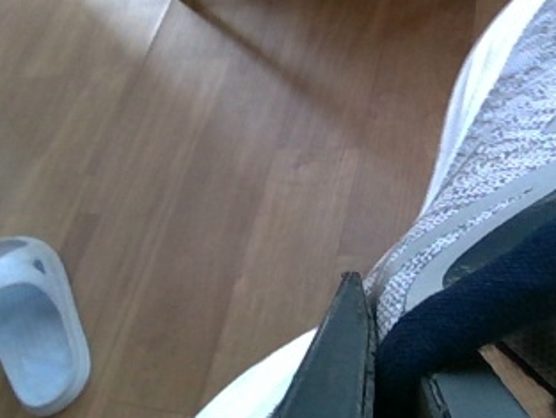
[request] i need the depth for the spot at pixel (178, 32)
[reply] By my estimate, the spot at pixel (178, 32) is 1.045 m from the camera.
[request] What's the camera depth reading for the spot at pixel (434, 317)?
[reply] The distance from the camera to the spot at pixel (434, 317) comes out to 0.079 m.
[request] Guess how far the spot at pixel (89, 66) is from the lens.
[reply] The range from the camera to the spot at pixel (89, 66) is 1.076 m.
[request] what depth is the spot at pixel (389, 139) at
[reply] The z-distance from the camera to the spot at pixel (389, 139) is 0.786 m.
[request] Tell me by how much the spot at pixel (256, 16) is farther from the camera than the spot at pixel (269, 187).
[reply] The distance from the camera to the spot at pixel (256, 16) exceeds that to the spot at pixel (269, 187) by 0.185 m.
[request] Let me know the depth of the spot at pixel (258, 299).
[reply] The scene depth at the spot at pixel (258, 299) is 0.742 m.
[request] Let me check the distance from the spot at pixel (258, 299) to the spot at pixel (389, 139).
[reply] The straight-line distance between the spot at pixel (258, 299) and the spot at pixel (389, 139) is 0.227 m.
[request] Measure the spot at pixel (269, 187) to the spot at pixel (256, 16), straight line.
[reply] Between the spot at pixel (269, 187) and the spot at pixel (256, 16), the distance is 0.312 m.
